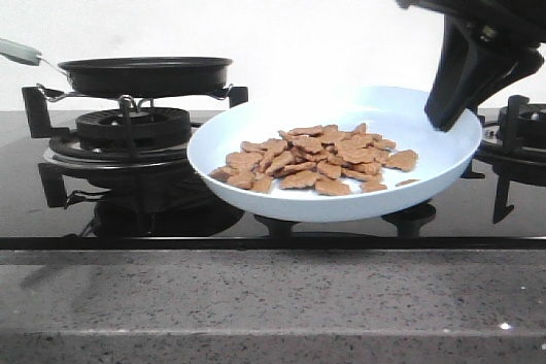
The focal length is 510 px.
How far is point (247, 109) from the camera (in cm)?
38.2
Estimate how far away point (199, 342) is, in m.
0.23
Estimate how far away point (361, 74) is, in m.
0.76
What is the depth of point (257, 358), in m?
0.24
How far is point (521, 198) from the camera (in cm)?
51.5
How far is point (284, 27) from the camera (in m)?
0.75
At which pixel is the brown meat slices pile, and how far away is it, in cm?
(340, 160), 30.2 cm
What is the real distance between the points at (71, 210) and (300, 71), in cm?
45.4
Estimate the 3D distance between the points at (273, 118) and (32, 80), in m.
0.59
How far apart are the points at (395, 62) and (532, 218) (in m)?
0.38
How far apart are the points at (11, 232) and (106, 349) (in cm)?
78.1
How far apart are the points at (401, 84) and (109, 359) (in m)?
0.64
